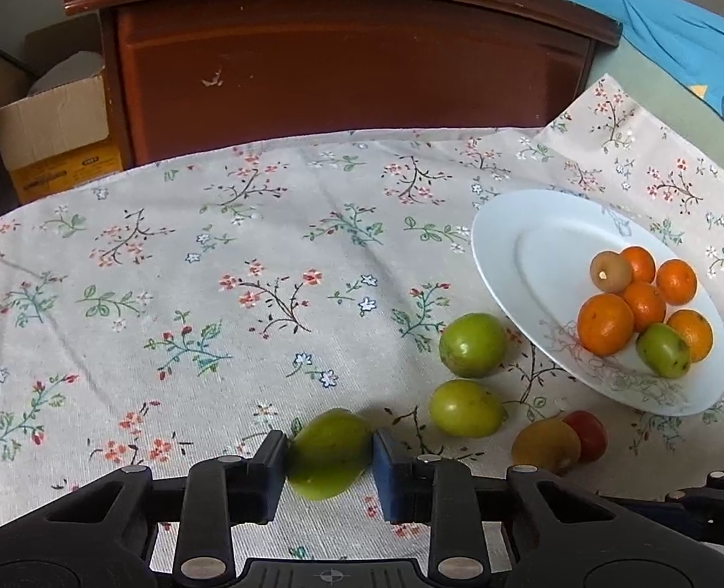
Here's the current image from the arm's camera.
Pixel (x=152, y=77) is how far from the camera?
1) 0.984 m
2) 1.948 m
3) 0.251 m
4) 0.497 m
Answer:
3)
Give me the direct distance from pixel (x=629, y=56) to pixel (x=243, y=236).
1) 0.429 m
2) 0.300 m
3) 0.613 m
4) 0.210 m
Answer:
1)
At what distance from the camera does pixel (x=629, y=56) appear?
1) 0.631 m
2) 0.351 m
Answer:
2)
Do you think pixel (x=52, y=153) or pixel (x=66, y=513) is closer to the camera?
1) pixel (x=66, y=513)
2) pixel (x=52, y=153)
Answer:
1)
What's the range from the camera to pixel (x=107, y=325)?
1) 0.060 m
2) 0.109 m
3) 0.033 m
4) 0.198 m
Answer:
4)
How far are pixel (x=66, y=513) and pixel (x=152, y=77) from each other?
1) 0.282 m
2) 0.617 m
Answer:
1)
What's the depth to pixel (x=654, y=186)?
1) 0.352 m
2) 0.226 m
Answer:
1)
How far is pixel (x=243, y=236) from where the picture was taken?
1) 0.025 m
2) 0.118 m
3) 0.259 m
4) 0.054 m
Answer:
3)
